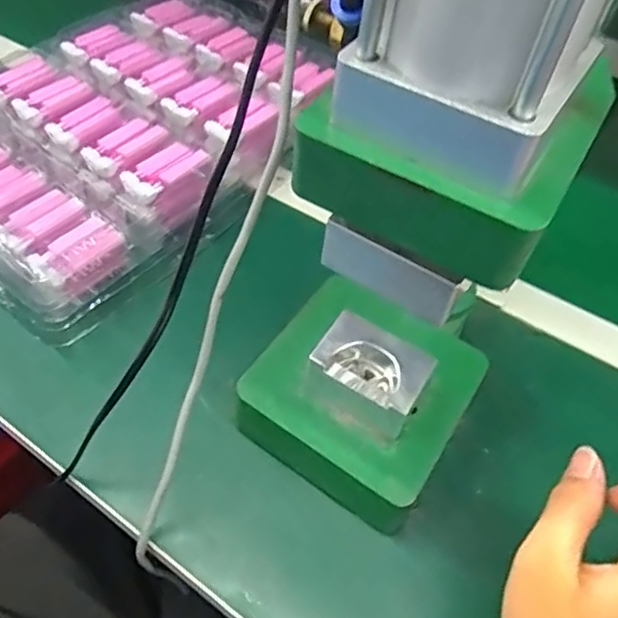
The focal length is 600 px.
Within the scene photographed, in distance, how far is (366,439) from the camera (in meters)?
0.379

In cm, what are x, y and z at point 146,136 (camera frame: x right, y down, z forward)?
(-14.8, -15.6, 52.0)

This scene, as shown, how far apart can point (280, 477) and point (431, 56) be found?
297 millimetres

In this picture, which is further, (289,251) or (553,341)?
(289,251)

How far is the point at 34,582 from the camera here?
0.512m

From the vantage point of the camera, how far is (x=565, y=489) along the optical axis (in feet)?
1.018

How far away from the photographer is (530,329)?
500 millimetres

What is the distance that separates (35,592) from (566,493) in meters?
0.434

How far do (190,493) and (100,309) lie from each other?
6.21 inches

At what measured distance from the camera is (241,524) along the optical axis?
1.275 feet

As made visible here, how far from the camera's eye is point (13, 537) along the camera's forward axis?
545 mm

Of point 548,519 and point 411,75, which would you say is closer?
point 411,75

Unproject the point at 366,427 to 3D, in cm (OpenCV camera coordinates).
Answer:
(3.4, 7.2, 38.2)

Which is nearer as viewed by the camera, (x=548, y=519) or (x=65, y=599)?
(x=548, y=519)

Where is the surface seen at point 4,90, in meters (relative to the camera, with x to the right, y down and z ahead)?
(-0.301, -0.216, 0.550)

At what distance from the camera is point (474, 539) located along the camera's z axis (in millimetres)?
404

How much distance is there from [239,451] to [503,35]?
0.308 metres

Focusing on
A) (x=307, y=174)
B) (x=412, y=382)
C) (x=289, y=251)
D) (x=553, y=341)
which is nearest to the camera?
(x=307, y=174)

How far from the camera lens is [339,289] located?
1.457ft

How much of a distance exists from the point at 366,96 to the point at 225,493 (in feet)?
0.910

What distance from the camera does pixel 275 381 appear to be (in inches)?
15.52

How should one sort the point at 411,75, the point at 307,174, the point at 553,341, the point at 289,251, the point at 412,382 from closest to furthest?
the point at 411,75
the point at 307,174
the point at 412,382
the point at 553,341
the point at 289,251

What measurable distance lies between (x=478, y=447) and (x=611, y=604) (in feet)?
0.535
